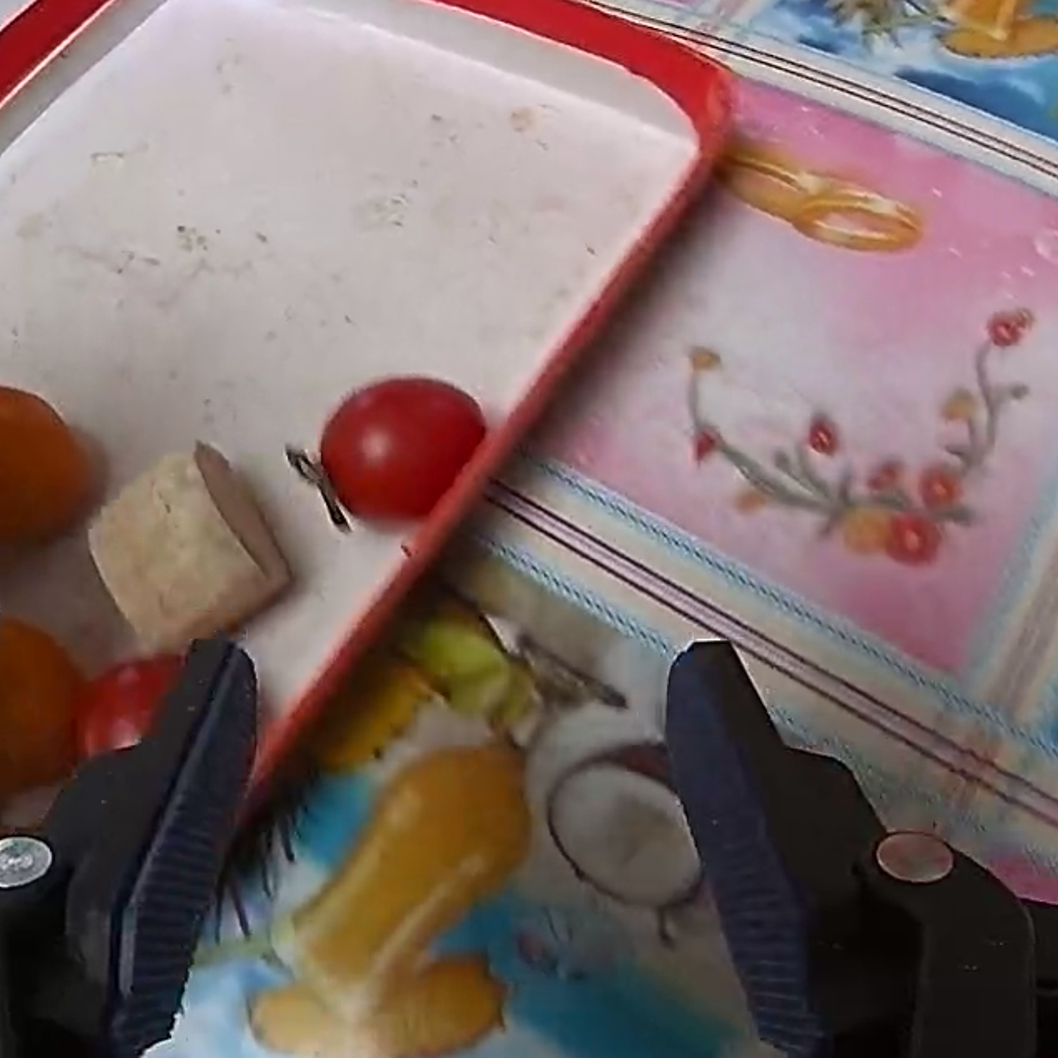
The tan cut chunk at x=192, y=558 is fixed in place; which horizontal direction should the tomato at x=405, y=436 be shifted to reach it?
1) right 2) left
2)

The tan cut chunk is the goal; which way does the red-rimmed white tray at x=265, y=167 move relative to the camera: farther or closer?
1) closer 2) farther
1)

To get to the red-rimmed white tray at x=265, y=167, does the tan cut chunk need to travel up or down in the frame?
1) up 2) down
1)

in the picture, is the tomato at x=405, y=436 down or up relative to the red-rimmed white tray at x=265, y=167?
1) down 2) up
1)

